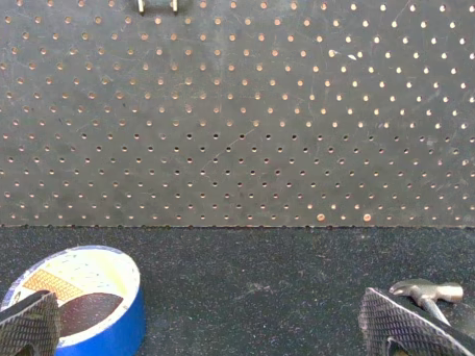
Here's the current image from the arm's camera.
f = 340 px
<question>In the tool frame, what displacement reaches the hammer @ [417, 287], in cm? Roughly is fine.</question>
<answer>Using the gripper's own axes, the move from the fingertips to the hammer @ [417, 287] is 17 cm to the right, 13 cm down and 14 cm forward.</answer>
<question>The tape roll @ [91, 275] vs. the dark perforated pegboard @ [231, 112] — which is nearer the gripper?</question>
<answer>The tape roll is the closer one.</answer>
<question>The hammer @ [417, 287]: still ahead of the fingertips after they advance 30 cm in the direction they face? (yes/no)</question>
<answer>No.</answer>
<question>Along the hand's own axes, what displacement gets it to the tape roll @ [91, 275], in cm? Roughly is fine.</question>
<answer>The gripper should go 10 cm to the left, 12 cm down and 14 cm forward.</answer>
